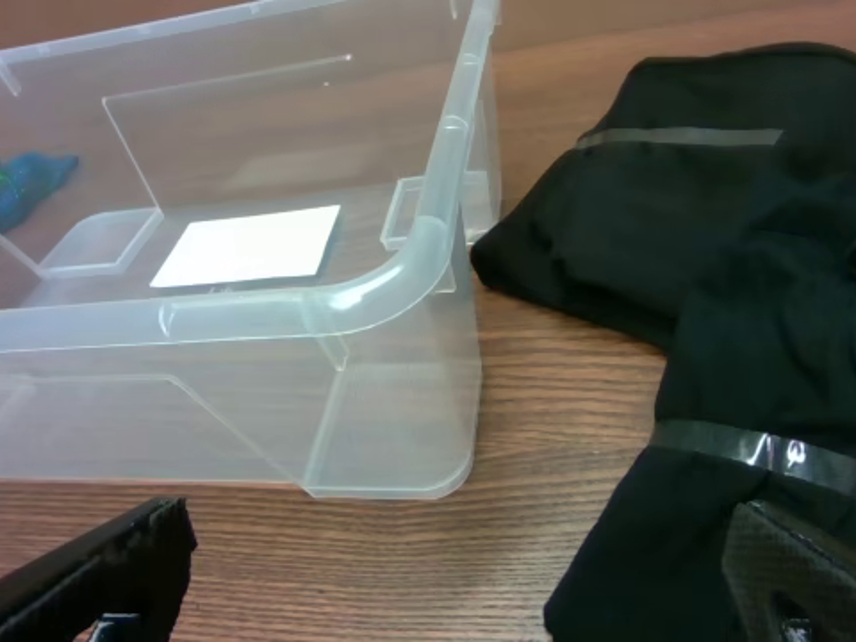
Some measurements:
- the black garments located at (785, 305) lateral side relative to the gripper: right
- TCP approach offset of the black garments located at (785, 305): 5.3 in
